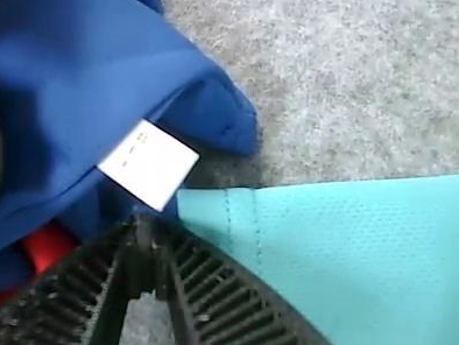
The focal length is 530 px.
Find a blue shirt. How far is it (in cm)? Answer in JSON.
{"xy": [44, 64], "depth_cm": 11.5}
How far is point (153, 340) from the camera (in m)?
0.134
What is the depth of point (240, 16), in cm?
16.7
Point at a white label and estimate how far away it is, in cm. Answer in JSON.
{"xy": [148, 166], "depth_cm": 10.8}
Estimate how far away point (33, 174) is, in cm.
10.9
